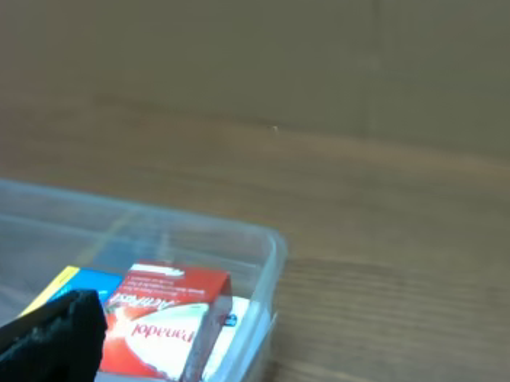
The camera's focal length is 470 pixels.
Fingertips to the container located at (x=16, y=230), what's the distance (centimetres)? 38.2 cm
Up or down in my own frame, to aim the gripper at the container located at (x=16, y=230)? down
